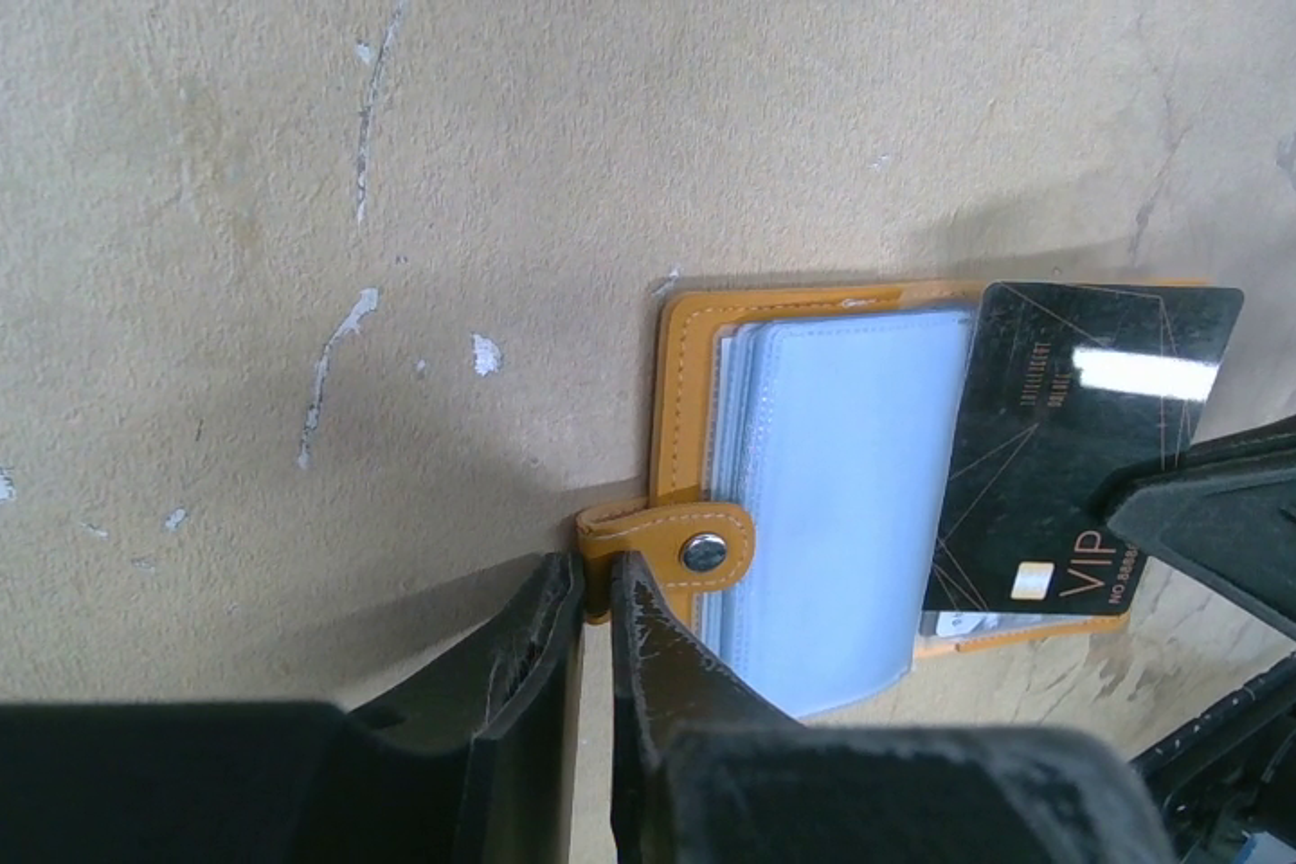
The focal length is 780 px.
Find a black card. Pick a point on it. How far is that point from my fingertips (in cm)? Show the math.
Where the fingertips would meet: at (597, 570), depth ~ 14.8 cm
Black card: at (1095, 355), depth ~ 17.2 cm
Ahead = object depth - fingertip depth = 17.2 - 14.8 = 2.4 cm
Right of the fingertips ~ 11.0 cm
Down from the fingertips ~ -4.4 cm
Distance = sqrt(ahead**2 + right**2 + down**2) = sqrt(2.4**2 + 11.0**2 + (-4.4)**2) = 12.1 cm
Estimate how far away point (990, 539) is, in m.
0.187
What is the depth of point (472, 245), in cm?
12.4
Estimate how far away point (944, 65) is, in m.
0.160
